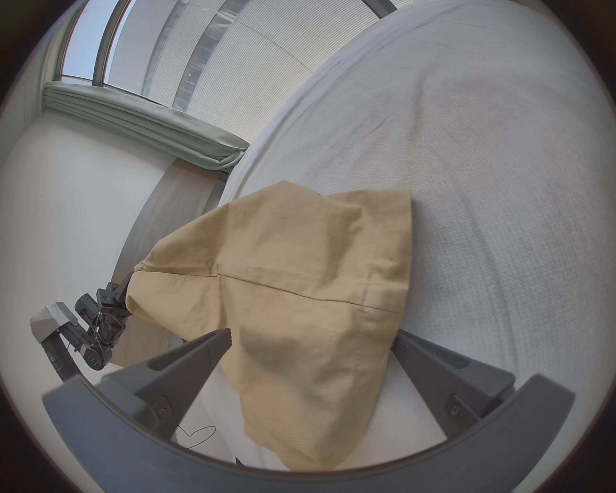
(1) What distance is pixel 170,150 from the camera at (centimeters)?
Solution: 91.3
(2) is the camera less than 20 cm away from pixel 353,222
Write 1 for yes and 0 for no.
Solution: 1
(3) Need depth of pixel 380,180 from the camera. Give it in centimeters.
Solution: 12.7
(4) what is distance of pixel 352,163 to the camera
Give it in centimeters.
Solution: 15.8
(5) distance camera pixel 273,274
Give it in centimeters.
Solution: 10.2
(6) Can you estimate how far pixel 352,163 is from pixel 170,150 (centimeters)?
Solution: 146.5
